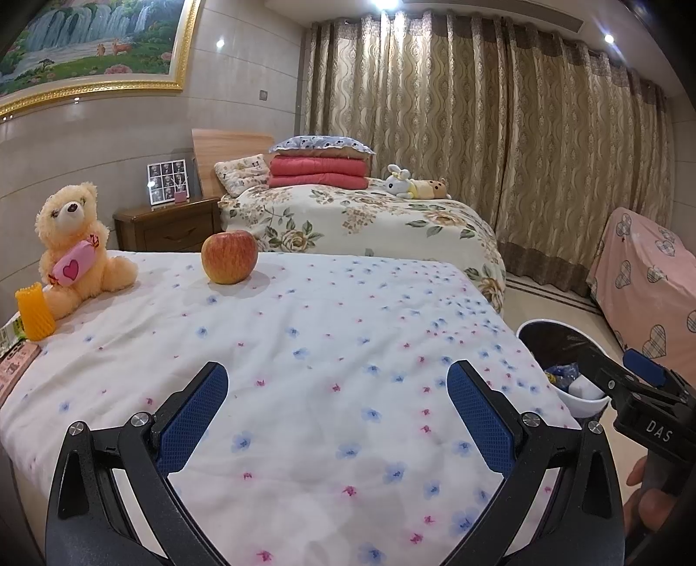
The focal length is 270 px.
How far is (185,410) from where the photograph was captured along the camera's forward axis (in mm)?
63

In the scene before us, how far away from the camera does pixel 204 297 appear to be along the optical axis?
350 mm

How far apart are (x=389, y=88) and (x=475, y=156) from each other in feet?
2.946

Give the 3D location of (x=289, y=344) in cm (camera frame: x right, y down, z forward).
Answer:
(-4.7, 6.0, 27.3)

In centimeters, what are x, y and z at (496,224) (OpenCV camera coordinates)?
(125.2, -47.7, 177.3)

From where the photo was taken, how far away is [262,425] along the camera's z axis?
0.180m

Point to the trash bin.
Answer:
[564,344]

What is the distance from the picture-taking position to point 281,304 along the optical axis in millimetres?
348

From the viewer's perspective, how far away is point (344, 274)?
44.1 centimetres

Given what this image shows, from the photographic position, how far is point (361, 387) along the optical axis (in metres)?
0.223

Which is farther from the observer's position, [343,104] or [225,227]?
[343,104]

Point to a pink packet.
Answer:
(15,368)

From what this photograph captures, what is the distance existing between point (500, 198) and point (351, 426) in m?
2.098

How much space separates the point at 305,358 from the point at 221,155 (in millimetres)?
1694

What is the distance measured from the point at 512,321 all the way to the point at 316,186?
127.2 centimetres

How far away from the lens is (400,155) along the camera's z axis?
6.404 ft

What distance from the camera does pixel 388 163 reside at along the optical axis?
6.645ft

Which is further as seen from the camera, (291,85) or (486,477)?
(291,85)

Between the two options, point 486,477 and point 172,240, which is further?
point 172,240
